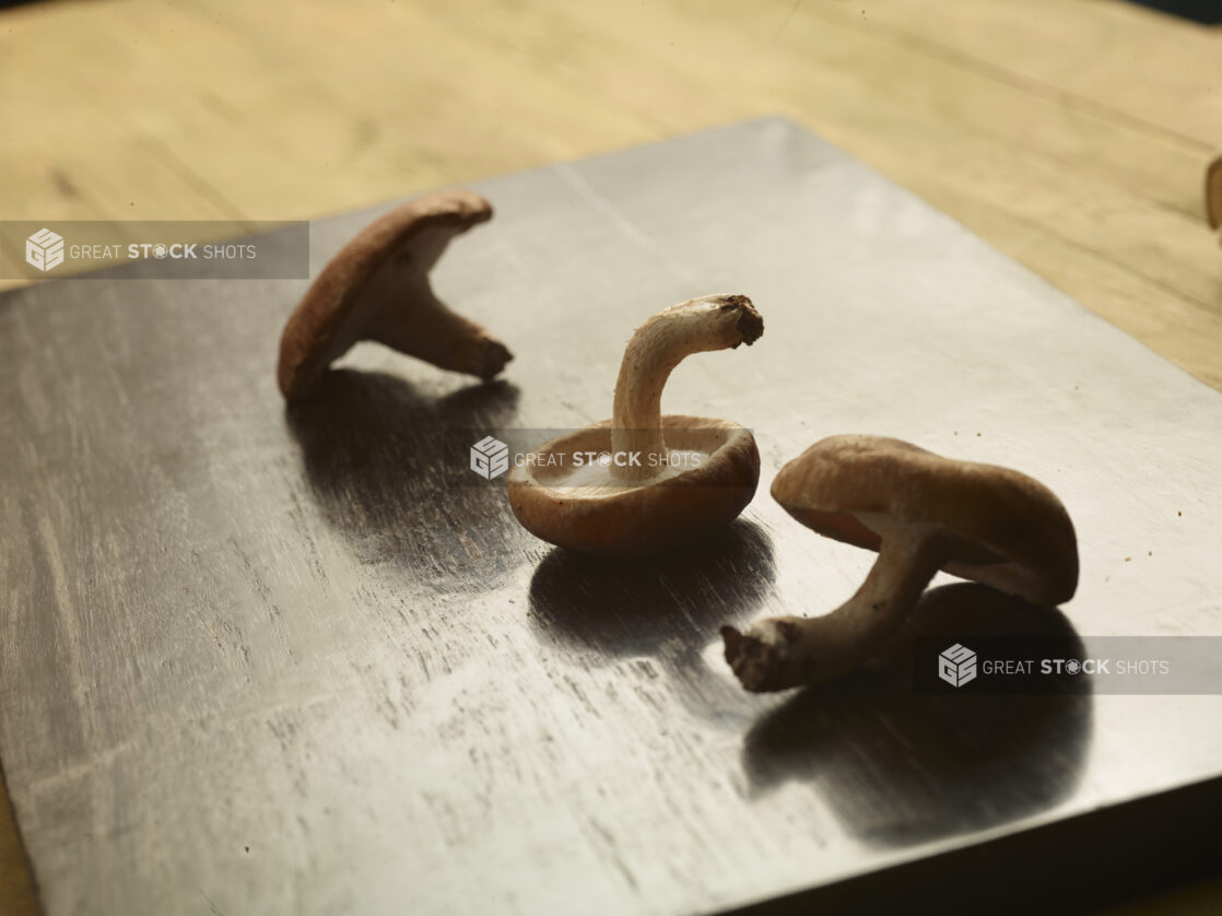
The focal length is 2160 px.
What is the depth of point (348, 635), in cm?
41.9
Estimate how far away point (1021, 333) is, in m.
0.52
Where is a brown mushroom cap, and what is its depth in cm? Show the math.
Pixel: (941, 503)
Edge pixels: (787, 465), (1076, 554)
Size in the image = sqrt((1076 - 787)^2 + (554 - 465)^2) = 302 px
True size ≈ 5.3 cm
Distance = focal length * true size / size in the image = 2160 * 5.3 / 302 = 37.9 cm
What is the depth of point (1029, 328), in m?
0.52
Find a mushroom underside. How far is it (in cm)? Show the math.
Pixel: (635, 503)
Edge pixels: (510, 506), (758, 471)
Size in the image = sqrt((758 - 510)^2 + (506 - 471)^2) = 250 px
True size ≈ 4.9 cm
Distance = focal length * true size / size in the image = 2160 * 4.9 / 250 = 42.3 cm
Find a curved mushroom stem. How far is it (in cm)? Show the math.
Pixel: (841, 626)
Edge pixels: (743, 683), (946, 551)
Size in the image = sqrt((946 - 743)^2 + (683 - 551)^2) = 242 px
True size ≈ 4.3 cm
Distance = focal length * true size / size in the image = 2160 * 4.3 / 242 = 38.4 cm
